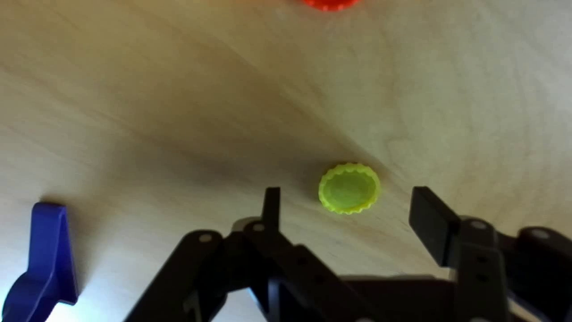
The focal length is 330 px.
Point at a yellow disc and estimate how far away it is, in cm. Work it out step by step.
Pixel: (350, 186)
Edge pixels: (318, 188), (380, 188)
Size in pixels = 380 - 318 = 62 px
True size ≈ 3.2 cm
Depth = focal length · true size / size in pixels = 330 · 3.2 / 62 = 17.0 cm
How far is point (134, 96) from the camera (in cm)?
14.3
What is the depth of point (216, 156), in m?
0.163
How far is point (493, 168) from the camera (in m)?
0.168
